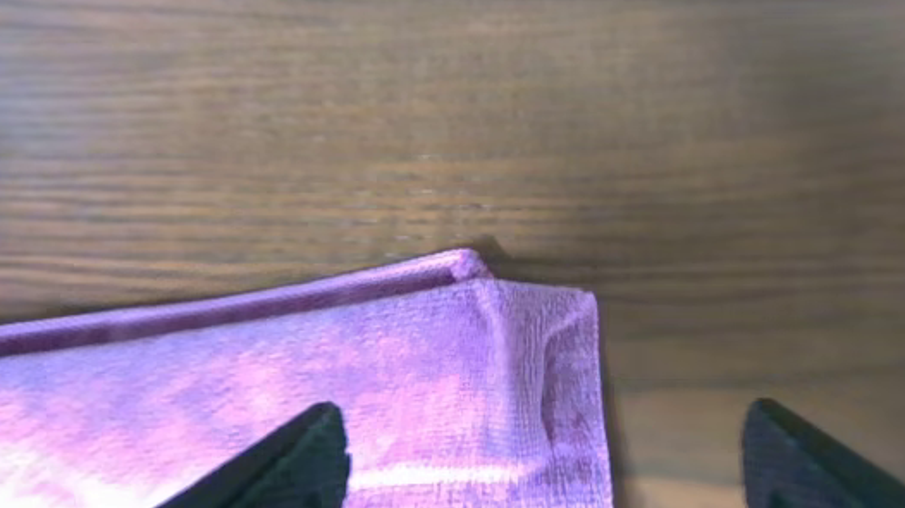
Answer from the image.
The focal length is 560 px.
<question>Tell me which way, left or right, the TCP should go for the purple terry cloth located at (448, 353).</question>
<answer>left</answer>
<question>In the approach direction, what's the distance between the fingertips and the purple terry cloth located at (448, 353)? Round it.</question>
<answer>about 3 in</answer>
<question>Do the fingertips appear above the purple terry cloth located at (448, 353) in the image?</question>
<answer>no</answer>
